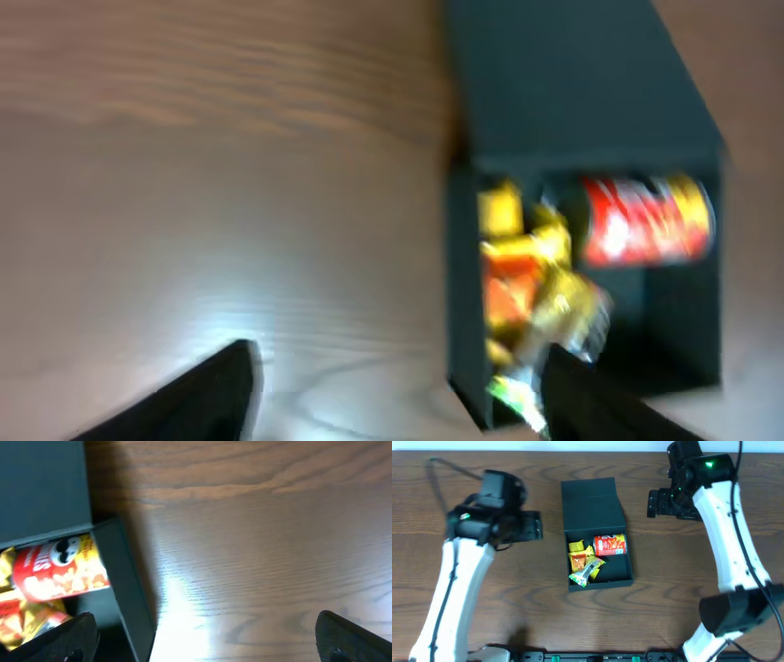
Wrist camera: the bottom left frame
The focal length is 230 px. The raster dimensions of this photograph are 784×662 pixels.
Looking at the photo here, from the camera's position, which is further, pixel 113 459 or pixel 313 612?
pixel 313 612

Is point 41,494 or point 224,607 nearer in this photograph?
point 41,494

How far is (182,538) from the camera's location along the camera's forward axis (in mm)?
305

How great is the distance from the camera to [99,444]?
27.2 centimetres

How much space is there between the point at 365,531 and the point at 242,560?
17.4 centimetres

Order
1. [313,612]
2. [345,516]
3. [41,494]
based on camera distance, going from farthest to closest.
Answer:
1. [313,612]
2. [345,516]
3. [41,494]

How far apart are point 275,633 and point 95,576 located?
271 mm

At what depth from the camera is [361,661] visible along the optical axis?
0.213 ft

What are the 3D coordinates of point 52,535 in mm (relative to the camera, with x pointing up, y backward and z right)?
(16, -220, -138)

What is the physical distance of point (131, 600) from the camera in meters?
0.279

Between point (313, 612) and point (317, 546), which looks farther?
point (313, 612)

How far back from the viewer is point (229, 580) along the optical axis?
322 mm

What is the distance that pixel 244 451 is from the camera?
0.900ft

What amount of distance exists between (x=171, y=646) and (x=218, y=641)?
0.240 ft

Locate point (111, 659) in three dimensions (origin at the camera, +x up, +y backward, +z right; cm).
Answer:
(-15.2, -32.4, -11.8)

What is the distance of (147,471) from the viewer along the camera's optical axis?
280mm

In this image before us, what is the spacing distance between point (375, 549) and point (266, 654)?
8.85 inches

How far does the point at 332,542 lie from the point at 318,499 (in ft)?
0.211

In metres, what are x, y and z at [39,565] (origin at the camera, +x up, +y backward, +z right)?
(-0.015, -0.243, -0.165)

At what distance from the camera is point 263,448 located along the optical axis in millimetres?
273

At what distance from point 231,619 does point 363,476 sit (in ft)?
0.868

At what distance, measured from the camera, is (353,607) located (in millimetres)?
336

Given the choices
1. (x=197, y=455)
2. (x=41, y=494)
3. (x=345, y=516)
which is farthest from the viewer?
(x=345, y=516)
